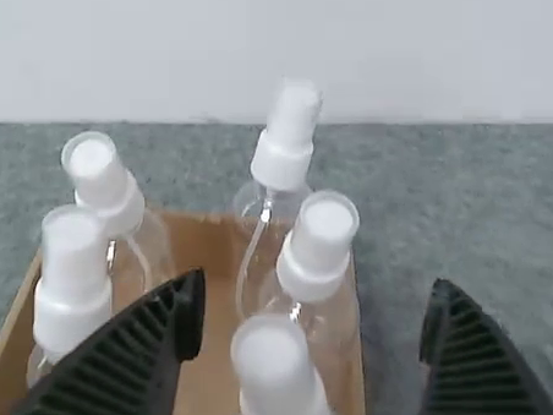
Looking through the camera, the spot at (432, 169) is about 0.387 m away.
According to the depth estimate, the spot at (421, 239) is 0.342 m from the camera.
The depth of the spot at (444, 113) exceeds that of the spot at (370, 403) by 0.161 m.
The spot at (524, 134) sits 0.416 m from the camera.
